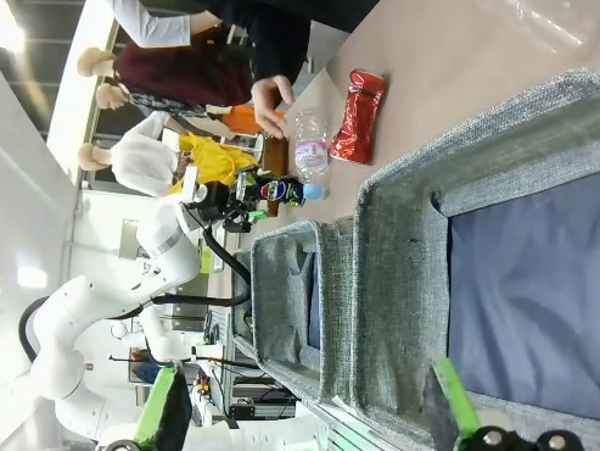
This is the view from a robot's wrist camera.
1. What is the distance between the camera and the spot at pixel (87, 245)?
5.0 meters
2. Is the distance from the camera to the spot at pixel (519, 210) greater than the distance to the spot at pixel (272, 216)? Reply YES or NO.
NO
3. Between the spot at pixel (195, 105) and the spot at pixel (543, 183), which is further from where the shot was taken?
The spot at pixel (195, 105)
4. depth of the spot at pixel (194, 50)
2.2 meters
